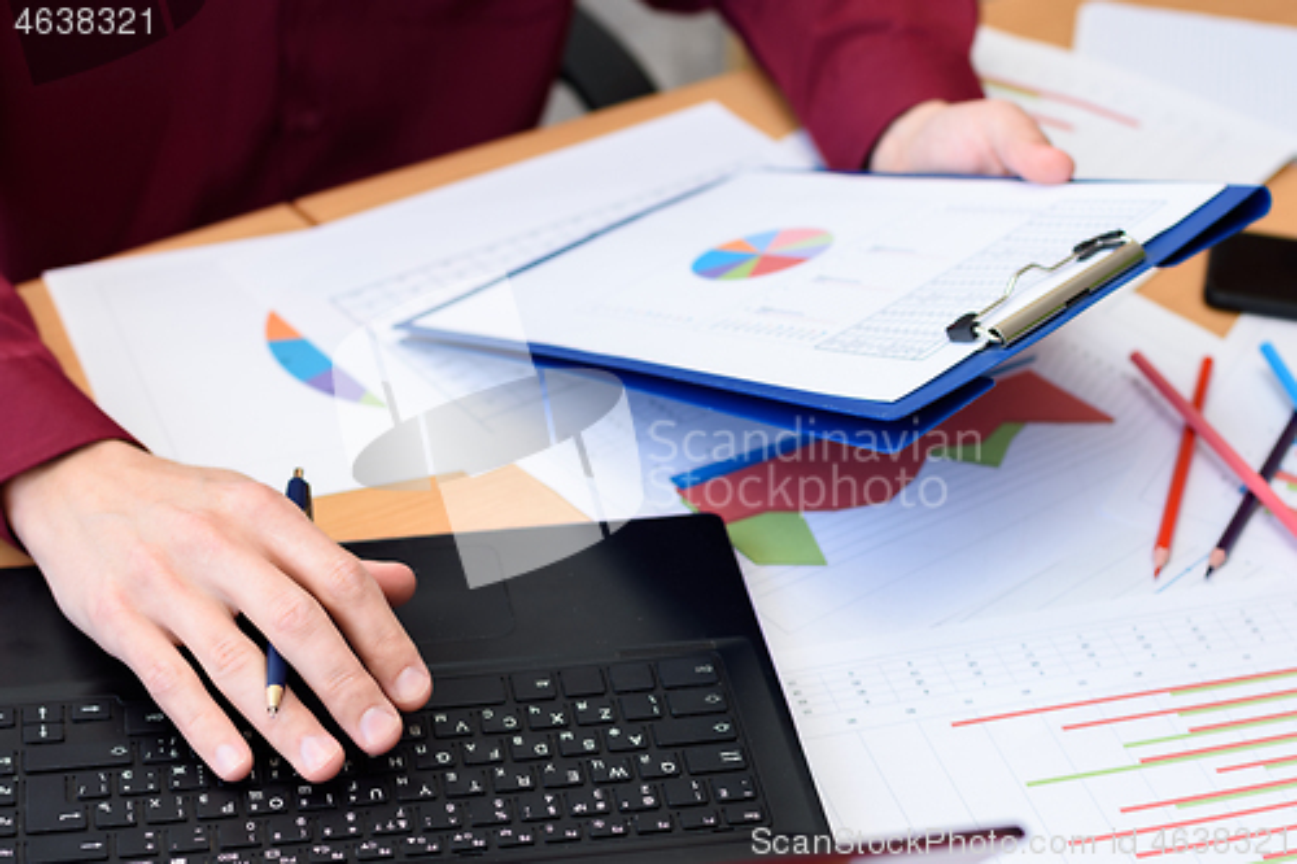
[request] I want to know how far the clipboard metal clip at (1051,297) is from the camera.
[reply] Approximately 70 cm
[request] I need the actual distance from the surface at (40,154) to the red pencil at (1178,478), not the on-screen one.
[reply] Approximately 63 cm
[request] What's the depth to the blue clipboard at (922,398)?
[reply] Approximately 66 cm
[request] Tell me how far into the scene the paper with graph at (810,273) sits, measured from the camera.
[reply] Approximately 80 cm
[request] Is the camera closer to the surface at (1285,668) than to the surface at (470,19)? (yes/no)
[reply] Yes
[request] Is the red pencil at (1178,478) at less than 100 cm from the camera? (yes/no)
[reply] Yes
